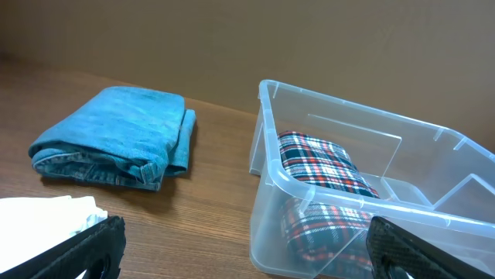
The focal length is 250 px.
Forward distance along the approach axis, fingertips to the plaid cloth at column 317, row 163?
243 mm.
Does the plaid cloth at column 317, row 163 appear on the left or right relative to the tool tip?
Right.
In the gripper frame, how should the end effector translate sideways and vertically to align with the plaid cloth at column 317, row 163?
Right 100 mm and down 118 mm.
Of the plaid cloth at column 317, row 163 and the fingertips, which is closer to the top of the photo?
The plaid cloth at column 317, row 163.
